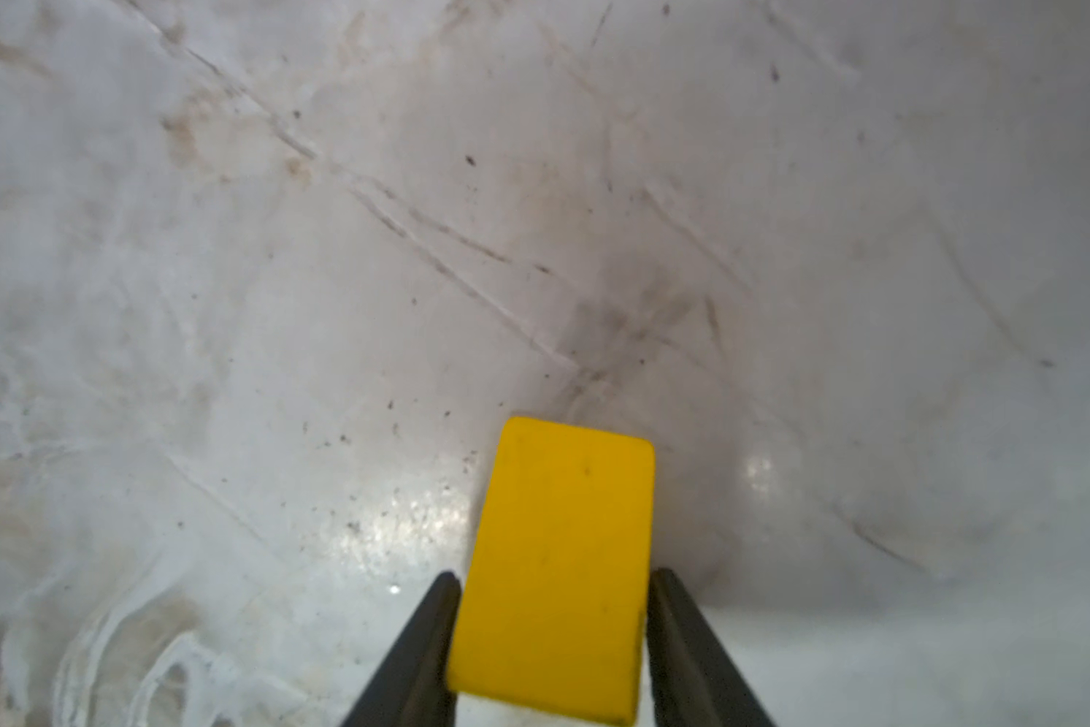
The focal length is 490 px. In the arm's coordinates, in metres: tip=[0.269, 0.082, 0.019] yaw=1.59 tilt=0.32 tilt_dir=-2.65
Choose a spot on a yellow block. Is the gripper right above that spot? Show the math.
Yellow block: pixel (549, 626)
Spot straight below the gripper: (551, 597)
Error right in the image ≈ 0.002 m
Error up in the image ≈ 0.008 m, after correcting for the viewing angle (in raw pixels, the point is below the landing spot)
Image right, in the arm's axes = (cos(yaw), sin(yaw)) = (cos(1.59), sin(1.59)) = (-0.019, 1.000)
Image up, in the arm's axes = (-sin(yaw), cos(yaw)) = (-1.000, -0.019)
Move = error right × image right + error up × image up = 0.002 × (-0.019, 1.000) + 0.008 × (-1.000, -0.019) = (-0.008, 0.002) m
Target = tip + move = (0.269, 0.082) + (-0.008, 0.002) = (0.261, 0.084) m
Length of the move = √((-0.008)² + 0.002²) = 0.008 m
Lined up (within 0.02 m)? 0.008 < 0.02, so yes
